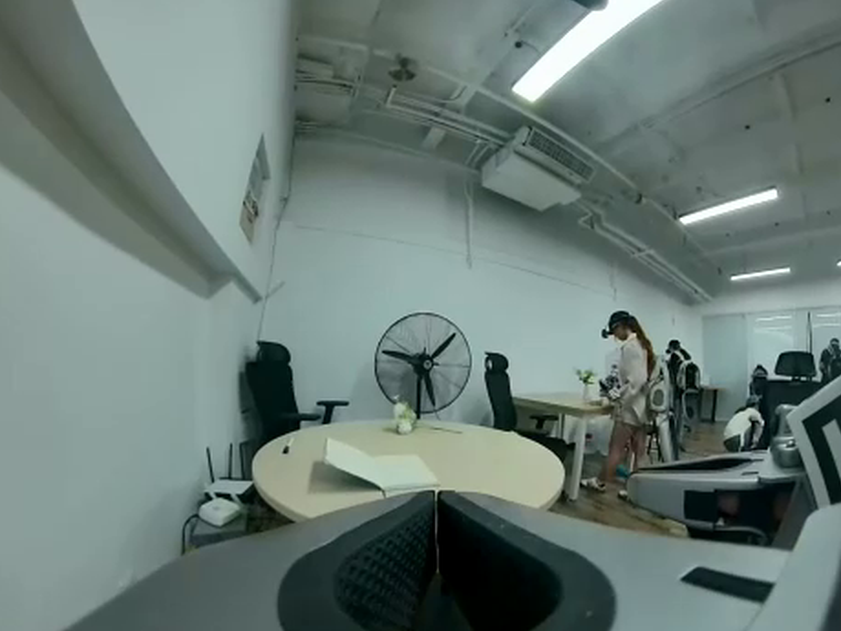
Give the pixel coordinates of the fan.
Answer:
(423, 364)
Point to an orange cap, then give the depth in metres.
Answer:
Not in the image.
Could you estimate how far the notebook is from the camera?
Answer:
0.75 metres.
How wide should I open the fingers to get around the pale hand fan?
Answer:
Not in this picture.
